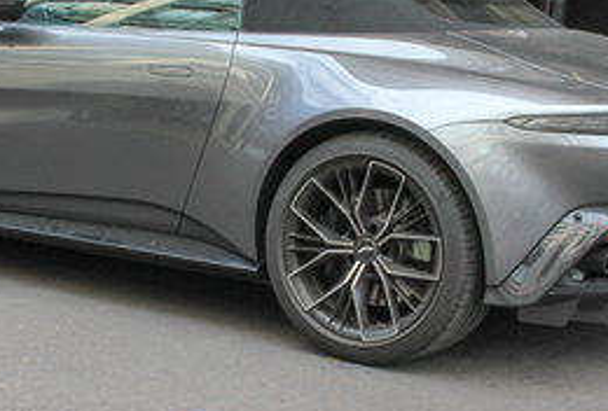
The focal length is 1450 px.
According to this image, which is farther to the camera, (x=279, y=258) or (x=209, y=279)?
(x=209, y=279)

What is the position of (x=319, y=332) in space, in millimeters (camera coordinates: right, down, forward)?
(48, 411, 4698)

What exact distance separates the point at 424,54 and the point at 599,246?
0.84 m

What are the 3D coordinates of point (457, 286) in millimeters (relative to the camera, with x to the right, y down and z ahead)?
(462, 244, 4439)

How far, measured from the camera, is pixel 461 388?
4.50 m

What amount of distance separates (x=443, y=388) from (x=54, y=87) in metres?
1.81

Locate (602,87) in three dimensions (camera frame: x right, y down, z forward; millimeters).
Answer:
(912, -363, 4517)

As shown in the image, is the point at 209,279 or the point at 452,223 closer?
the point at 452,223

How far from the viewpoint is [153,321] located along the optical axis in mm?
5060

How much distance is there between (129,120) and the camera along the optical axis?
5028 mm

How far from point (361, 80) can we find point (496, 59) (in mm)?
442

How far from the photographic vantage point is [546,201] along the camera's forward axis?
14.3 ft

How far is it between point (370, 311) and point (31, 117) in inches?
57.9

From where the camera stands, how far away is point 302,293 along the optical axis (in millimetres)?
4751

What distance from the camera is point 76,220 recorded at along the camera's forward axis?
5252mm

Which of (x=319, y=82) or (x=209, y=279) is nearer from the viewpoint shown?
(x=319, y=82)

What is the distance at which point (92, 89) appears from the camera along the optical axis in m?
5.12

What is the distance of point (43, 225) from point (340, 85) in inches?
52.3

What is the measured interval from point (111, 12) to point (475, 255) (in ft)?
5.73

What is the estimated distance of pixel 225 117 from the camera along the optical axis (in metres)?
4.85

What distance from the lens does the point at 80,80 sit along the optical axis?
516 centimetres
